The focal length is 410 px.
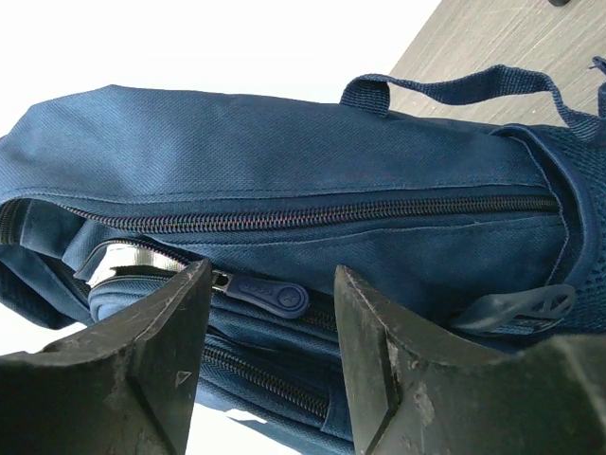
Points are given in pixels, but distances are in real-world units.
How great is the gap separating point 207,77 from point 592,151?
2.186 feet

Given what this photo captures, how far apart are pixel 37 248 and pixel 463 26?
56.4 cm

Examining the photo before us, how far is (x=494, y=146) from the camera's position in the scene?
173 mm

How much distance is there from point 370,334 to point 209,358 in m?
0.08

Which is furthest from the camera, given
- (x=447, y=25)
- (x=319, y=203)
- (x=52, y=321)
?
(x=447, y=25)

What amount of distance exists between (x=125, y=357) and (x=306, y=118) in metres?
0.12

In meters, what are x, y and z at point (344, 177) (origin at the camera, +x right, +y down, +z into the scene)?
(0.015, -0.018, 0.153)

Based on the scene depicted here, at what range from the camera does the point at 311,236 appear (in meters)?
0.15

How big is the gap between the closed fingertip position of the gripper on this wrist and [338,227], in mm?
30

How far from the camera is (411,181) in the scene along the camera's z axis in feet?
0.52

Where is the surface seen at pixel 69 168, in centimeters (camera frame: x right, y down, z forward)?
(-8.9, -2.2, 15.0)

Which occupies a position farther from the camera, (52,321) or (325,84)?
(325,84)

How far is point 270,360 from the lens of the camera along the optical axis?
0.15 metres

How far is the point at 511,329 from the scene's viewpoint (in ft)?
0.54

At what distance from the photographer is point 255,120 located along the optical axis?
0.15 m

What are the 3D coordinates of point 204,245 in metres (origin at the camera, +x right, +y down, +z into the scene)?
(-0.035, 0.006, 0.145)

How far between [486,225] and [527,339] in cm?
5.3

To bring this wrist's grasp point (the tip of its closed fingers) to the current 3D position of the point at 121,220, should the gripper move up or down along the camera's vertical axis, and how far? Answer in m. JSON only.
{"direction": "up", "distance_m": 0.020}

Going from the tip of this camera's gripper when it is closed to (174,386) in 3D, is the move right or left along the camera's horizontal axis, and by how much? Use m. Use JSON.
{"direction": "left", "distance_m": 0.018}

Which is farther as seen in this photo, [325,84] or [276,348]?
[325,84]

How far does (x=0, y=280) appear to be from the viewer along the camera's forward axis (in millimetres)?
227

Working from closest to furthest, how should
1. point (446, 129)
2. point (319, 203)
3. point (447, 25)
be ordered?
point (319, 203), point (446, 129), point (447, 25)

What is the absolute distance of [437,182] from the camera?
6.32 inches

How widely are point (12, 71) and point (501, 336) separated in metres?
0.84

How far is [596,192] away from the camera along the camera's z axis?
0.16m

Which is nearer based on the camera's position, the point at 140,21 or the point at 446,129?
the point at 446,129

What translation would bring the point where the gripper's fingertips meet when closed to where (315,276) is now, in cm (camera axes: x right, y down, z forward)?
(1.7, 0.1, 0.3)
